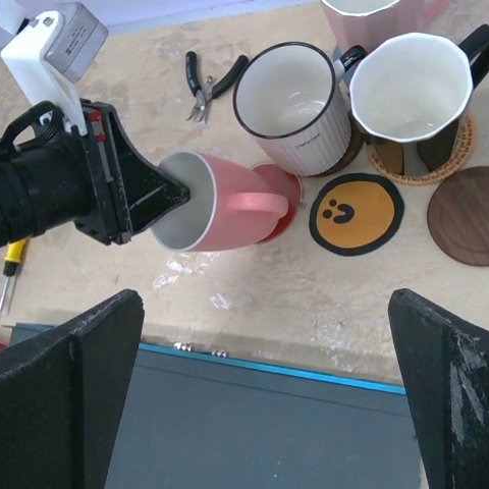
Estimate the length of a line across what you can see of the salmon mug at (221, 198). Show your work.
Real size ≈ 7.1 cm
Opposite edges: (215, 250), (227, 161)
Apparent size = √((227 - 215)² + (250 - 161)²) = 90 px
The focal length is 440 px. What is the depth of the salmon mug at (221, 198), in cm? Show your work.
Distance from the camera = focal length × real size / apparent size = 440 × 7.1 / 90 = 34.7 cm
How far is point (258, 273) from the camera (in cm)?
45.3
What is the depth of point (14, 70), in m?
0.269
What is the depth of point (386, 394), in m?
0.347
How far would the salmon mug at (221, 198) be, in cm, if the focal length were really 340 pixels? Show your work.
Distance from the camera = focal length × real size / apparent size = 340 × 7.1 / 90 = 26.8 cm
